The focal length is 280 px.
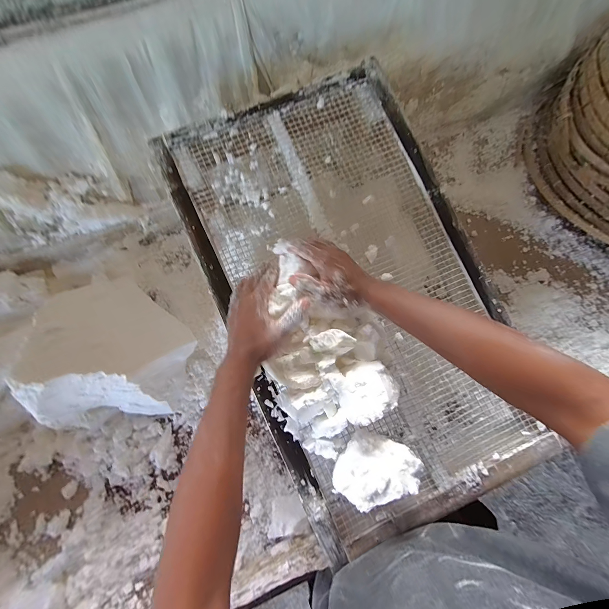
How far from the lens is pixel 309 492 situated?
1.338 ft

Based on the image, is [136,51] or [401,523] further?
[136,51]

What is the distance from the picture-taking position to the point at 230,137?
482 mm

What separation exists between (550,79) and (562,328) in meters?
0.73

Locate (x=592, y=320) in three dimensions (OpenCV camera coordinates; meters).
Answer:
(0.674, 0.036, 0.645)

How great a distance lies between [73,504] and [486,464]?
788 mm

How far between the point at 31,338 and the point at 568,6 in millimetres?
1457

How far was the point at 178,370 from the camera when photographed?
1.979ft

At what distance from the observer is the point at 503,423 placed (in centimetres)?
44.8

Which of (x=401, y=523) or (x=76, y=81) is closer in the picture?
(x=401, y=523)

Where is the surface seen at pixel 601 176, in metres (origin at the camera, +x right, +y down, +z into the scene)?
(0.676, -0.292, 0.628)

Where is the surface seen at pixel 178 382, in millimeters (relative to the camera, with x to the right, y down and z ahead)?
(-278, 170, 607)

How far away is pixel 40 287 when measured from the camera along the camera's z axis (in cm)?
66.6

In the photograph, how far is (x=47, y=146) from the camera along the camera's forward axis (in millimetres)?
586

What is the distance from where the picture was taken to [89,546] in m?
0.52

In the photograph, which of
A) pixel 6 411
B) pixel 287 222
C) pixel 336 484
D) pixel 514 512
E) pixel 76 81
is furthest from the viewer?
pixel 514 512

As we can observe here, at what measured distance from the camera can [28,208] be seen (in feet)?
1.96

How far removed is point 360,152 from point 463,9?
0.52m

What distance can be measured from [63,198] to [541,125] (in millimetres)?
1253

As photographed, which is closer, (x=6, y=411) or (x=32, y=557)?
(x=32, y=557)

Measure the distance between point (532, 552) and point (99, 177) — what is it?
0.95 meters

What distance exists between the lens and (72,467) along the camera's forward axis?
58.9cm

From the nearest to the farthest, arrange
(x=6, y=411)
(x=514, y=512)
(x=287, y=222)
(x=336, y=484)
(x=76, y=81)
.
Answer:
(x=336, y=484)
(x=287, y=222)
(x=76, y=81)
(x=6, y=411)
(x=514, y=512)
